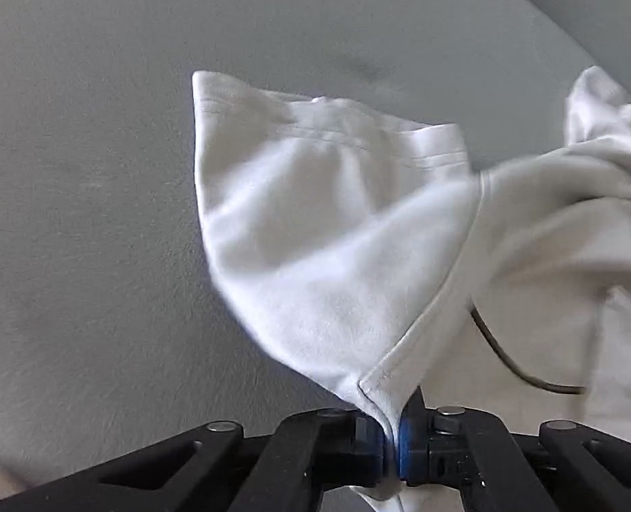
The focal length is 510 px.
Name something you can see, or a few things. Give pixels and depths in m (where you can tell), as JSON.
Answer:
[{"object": "pale beige hoodie", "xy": [362, 242]}, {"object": "grey sofa seat", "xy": [15, 100], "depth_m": 0.166}]

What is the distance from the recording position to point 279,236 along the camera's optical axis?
0.165 metres

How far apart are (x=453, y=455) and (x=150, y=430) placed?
89 mm

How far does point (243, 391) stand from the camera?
0.156 meters

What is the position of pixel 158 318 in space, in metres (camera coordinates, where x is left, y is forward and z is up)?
(0.050, 0.153, -0.019)

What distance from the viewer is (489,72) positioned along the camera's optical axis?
13.18 inches

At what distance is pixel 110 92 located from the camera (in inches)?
7.39

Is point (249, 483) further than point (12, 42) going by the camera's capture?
No

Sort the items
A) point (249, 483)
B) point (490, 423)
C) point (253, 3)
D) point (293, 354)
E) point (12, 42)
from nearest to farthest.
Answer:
1. point (249, 483)
2. point (490, 423)
3. point (293, 354)
4. point (12, 42)
5. point (253, 3)

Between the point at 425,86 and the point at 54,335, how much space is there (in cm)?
24.7

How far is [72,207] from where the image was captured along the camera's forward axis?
159mm

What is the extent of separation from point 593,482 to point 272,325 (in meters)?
0.101

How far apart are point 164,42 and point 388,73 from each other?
13.2 cm

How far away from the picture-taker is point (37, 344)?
136 millimetres

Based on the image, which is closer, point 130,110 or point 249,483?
point 249,483

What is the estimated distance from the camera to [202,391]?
5.90 inches

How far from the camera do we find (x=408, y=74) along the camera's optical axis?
11.33 inches

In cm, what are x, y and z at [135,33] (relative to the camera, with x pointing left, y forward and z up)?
(8.7, 20.7, 10.2)
